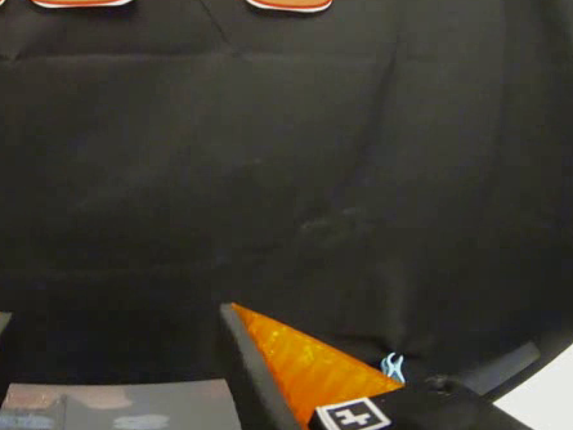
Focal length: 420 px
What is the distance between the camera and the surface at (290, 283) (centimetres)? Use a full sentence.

Looking through the camera, the surface at (290, 283) is about 84.3 centimetres away.

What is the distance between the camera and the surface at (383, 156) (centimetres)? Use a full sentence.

Looking through the camera, the surface at (383, 156) is about 79.4 centimetres away.

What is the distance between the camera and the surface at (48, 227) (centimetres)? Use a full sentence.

Looking through the camera, the surface at (48, 227) is about 55.2 centimetres away.

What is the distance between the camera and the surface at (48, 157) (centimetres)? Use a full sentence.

Looking through the camera, the surface at (48, 157) is about 50.6 centimetres away.

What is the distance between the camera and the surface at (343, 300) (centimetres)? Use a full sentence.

Looking through the camera, the surface at (343, 300) is about 95.8 centimetres away.

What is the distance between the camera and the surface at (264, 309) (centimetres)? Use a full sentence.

Looking through the camera, the surface at (264, 309) is about 84.4 centimetres away.

